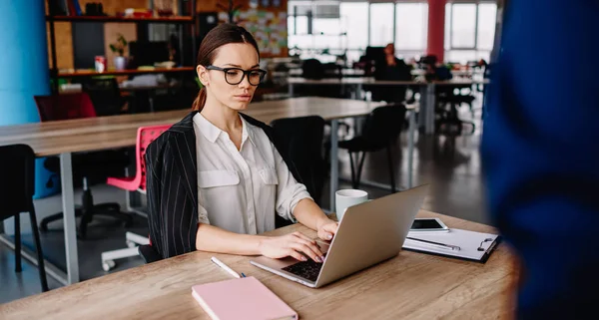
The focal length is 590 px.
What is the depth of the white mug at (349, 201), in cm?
185.0
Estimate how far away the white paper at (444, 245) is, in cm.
179.8
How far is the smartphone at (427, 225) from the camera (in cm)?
194.4
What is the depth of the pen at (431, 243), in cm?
174.8
